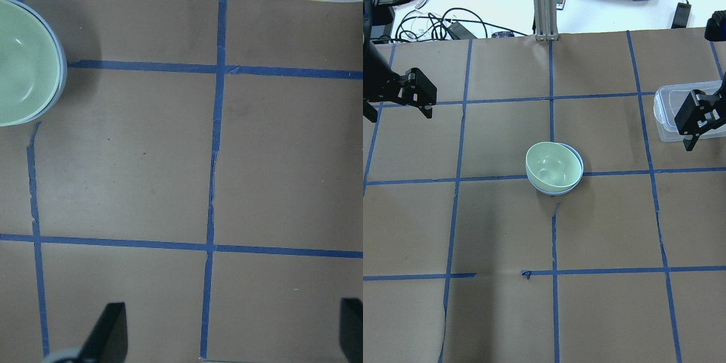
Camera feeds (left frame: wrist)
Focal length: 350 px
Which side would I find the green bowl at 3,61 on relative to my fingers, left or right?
Left

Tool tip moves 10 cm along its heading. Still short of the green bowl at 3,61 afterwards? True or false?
True

